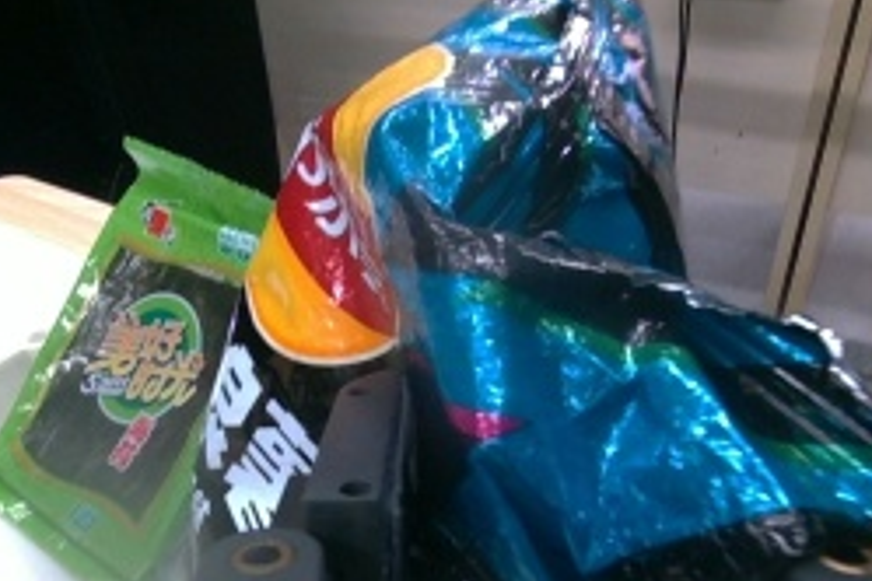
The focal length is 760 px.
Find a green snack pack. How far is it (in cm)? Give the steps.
Pixel: (82, 474)
Edge pixels: (56, 556), (236, 184)
Span in pixels = sqrt((236 - 56)^2 + (556 - 184)^2) = 413 px
Real span: about 14.7 cm
Distance from the camera = focal length * real span / span in pixels = 760 * 14.7 / 413 = 27.1 cm
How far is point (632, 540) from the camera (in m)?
0.077
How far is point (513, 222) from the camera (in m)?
0.107
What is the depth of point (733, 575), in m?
0.074
